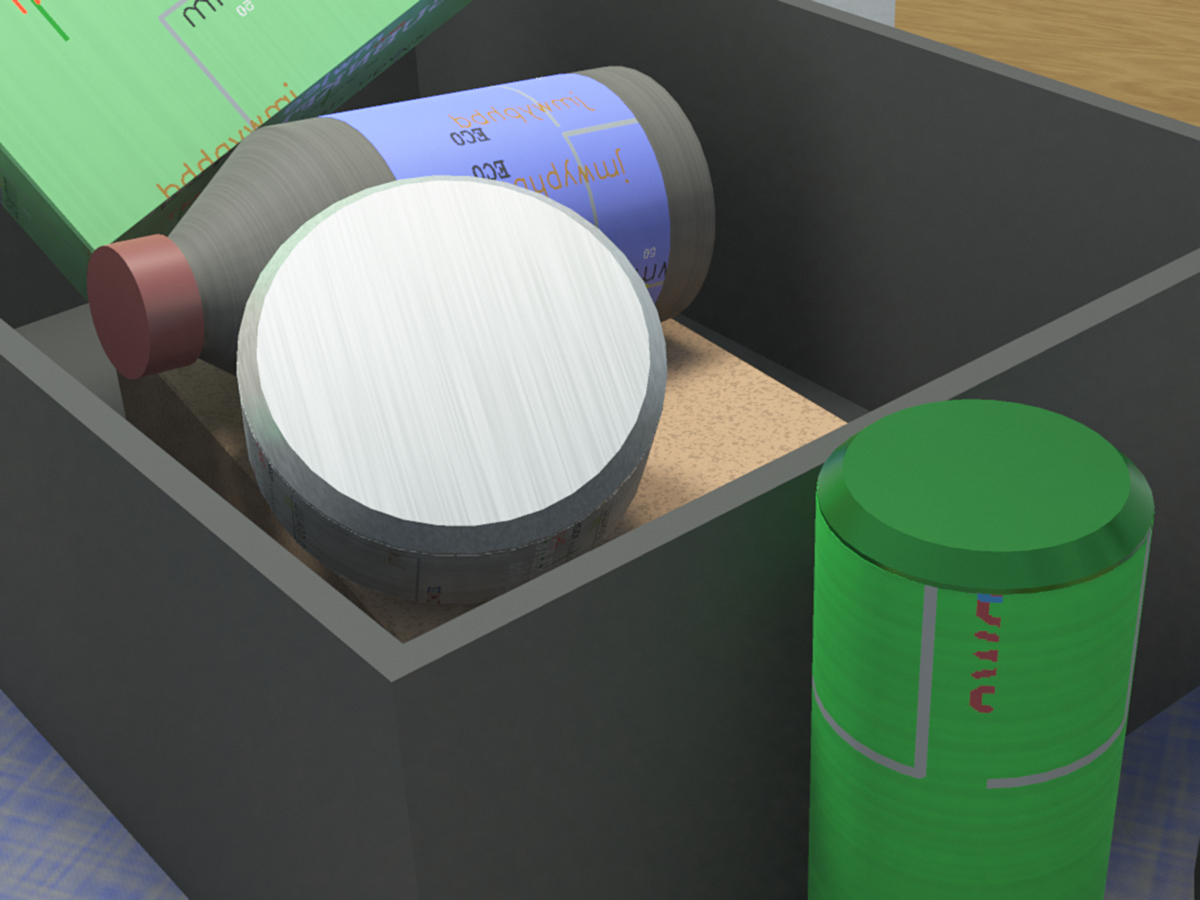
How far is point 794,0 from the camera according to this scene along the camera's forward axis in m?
0.544

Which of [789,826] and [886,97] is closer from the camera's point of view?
[789,826]

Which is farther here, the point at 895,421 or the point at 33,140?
the point at 33,140

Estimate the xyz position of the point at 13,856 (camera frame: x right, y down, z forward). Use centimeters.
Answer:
(-13.2, 9.2, 43.5)

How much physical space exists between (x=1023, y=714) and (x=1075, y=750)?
1.5cm

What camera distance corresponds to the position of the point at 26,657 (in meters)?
0.455

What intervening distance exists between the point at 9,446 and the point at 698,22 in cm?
26.3

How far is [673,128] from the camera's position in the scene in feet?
1.568

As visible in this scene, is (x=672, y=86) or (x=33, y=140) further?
(x=672, y=86)

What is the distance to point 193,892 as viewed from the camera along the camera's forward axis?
41.6cm

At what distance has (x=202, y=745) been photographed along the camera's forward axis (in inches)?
14.72

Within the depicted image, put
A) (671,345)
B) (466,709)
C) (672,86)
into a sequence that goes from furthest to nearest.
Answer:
(672,86)
(671,345)
(466,709)

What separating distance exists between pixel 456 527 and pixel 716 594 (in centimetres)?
5.7

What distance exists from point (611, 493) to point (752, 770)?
5.9 centimetres

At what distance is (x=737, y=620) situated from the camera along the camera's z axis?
1.114 ft

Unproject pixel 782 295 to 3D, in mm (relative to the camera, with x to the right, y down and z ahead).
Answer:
(56, -47, 591)

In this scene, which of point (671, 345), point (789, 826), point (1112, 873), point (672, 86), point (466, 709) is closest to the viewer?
point (466, 709)

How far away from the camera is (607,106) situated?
0.473m

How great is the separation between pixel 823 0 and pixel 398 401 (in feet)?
10.861

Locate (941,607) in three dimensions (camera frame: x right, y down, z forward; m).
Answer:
(0.051, 0.024, 0.291)

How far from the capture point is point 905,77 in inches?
20.34

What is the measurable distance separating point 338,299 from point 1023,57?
262.7 cm

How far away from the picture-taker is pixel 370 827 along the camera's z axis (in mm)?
319
